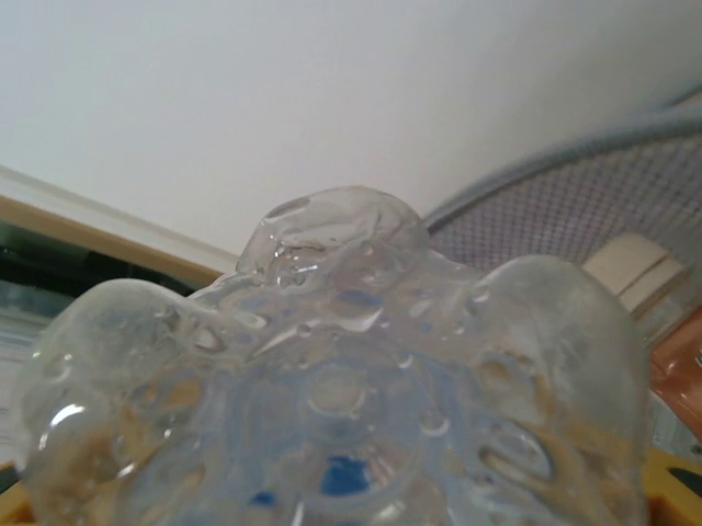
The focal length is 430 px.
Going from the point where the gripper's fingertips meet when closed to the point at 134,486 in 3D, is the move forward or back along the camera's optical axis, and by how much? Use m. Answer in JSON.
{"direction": "back", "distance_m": 0.035}

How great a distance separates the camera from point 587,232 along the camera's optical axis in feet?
0.474

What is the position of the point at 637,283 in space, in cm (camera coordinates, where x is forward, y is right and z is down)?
(11.7, 7.9, 0.6)

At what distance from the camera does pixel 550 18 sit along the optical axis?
0.336 metres

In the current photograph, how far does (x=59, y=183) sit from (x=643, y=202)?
605 mm

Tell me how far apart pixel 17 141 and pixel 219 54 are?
10.81 inches

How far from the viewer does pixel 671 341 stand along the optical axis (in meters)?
0.122

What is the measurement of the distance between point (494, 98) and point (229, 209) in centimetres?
34.6

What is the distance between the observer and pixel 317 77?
389mm

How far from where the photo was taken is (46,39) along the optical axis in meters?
0.364

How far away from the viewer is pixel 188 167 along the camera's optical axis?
49.6 centimetres

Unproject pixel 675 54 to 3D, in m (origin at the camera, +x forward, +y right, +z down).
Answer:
(0.357, 0.272, -0.171)

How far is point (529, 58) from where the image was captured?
367 mm

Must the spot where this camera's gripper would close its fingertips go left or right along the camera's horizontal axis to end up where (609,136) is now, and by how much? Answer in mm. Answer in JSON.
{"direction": "right", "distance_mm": 69}

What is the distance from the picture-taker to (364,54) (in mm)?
368

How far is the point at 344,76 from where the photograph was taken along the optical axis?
0.387m

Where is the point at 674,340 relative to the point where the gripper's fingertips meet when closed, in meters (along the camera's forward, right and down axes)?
(0.028, 0.092, -0.011)

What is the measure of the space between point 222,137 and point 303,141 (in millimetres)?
86

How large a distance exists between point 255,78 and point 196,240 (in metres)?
0.310

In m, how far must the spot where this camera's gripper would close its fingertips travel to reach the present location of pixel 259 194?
0.471

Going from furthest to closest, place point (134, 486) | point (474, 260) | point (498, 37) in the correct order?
point (498, 37) → point (474, 260) → point (134, 486)

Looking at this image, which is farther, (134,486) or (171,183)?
(171,183)

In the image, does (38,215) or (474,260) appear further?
(38,215)

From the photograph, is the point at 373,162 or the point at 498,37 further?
the point at 373,162

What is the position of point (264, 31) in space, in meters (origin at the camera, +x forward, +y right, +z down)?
(0.352, -0.069, -0.188)

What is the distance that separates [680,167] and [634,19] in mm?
312

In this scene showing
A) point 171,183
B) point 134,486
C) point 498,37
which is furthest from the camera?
point 171,183
